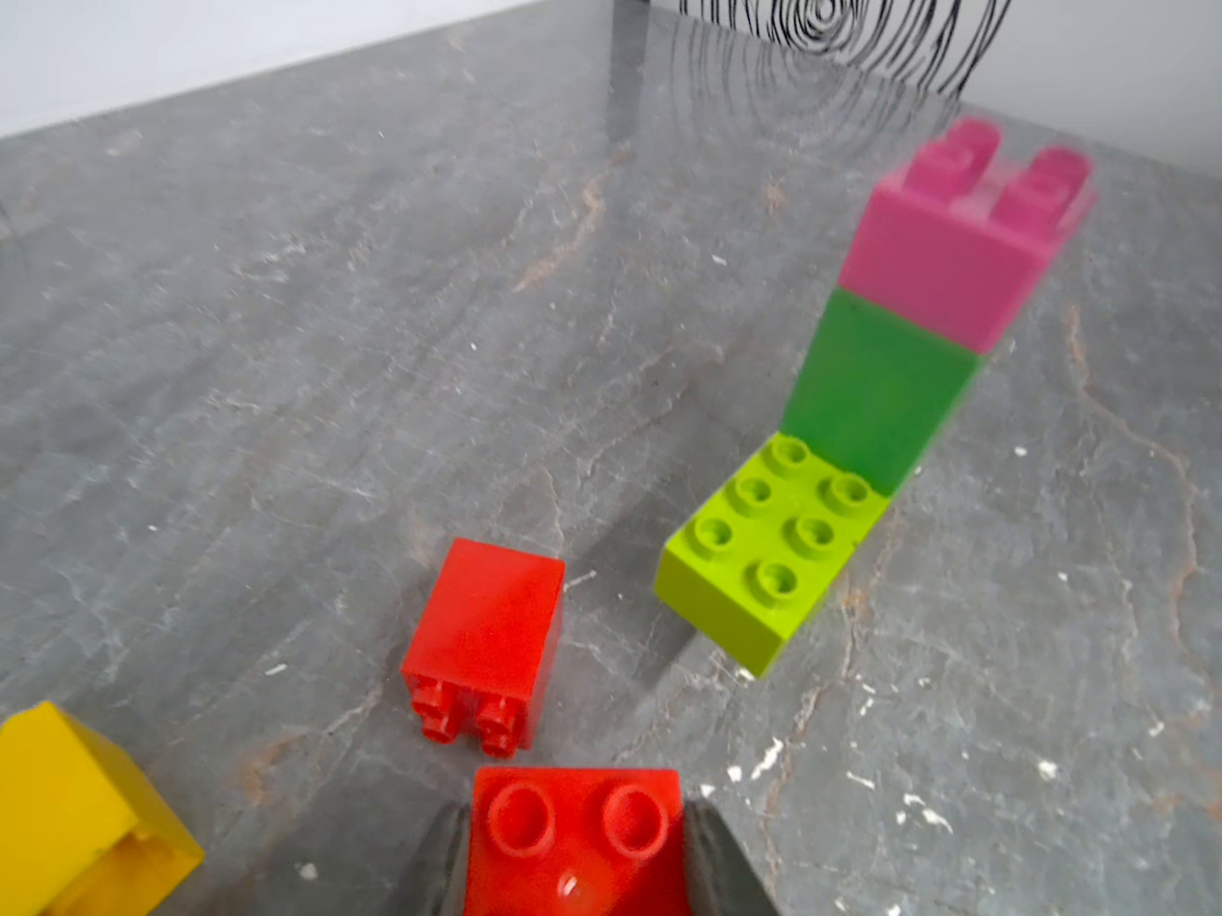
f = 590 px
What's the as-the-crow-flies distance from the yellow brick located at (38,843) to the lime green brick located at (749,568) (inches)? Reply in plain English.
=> A straight line from the yellow brick located at (38,843) to the lime green brick located at (749,568) would be 6.0 in long.
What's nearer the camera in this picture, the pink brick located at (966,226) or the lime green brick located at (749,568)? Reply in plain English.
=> Comparing the pink brick located at (966,226) with the lime green brick located at (749,568), the nearer to the camera is the pink brick.
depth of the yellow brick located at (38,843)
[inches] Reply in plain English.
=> Along the camera's viewing axis, the yellow brick located at (38,843) is 4.5 in out.
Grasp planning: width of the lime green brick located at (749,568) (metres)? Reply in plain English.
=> For the lime green brick located at (749,568), the width is 0.031 m.
